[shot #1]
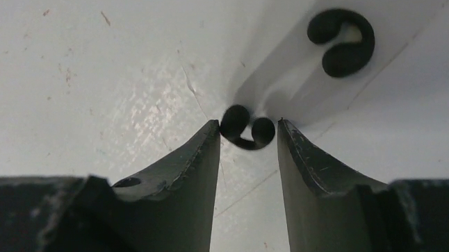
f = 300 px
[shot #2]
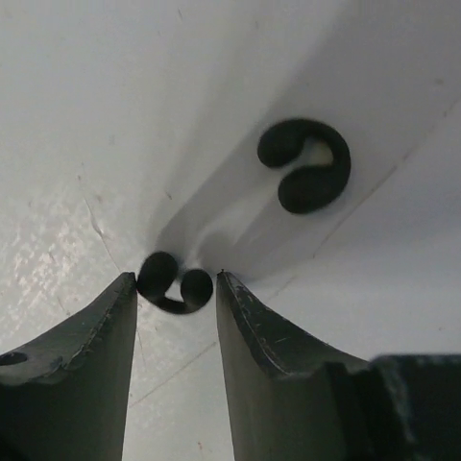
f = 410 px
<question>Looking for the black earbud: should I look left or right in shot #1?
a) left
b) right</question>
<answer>b)</answer>
